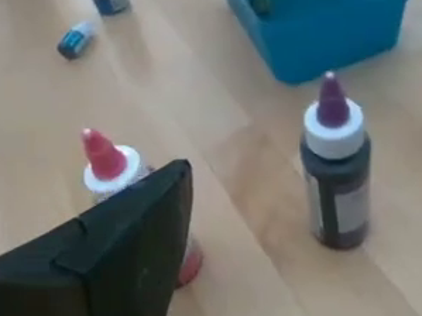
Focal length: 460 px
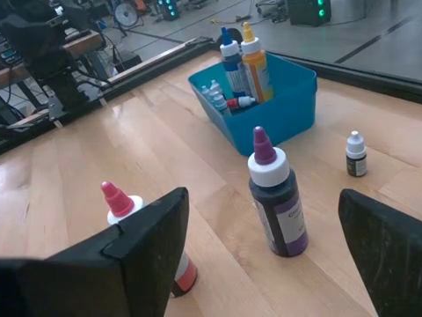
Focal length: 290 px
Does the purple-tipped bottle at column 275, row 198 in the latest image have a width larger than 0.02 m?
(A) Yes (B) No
(A)

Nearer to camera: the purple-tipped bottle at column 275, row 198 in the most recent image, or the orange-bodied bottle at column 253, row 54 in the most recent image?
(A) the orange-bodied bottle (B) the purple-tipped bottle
(B)

